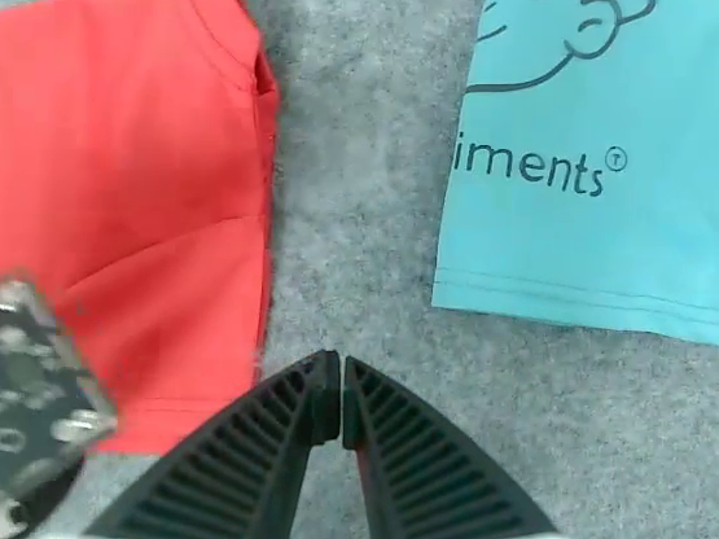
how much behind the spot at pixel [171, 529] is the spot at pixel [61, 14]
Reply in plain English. Depth difference is 7.4 inches.
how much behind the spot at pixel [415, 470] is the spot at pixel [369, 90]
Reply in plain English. Depth difference is 7.3 inches.
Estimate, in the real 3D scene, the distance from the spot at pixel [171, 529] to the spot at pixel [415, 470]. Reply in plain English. Roughly 1.5 inches in a straight line.
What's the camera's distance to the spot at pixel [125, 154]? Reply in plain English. That's 10.2 inches.
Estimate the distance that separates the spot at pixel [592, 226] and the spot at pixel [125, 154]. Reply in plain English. Estimated: 8.2 inches.
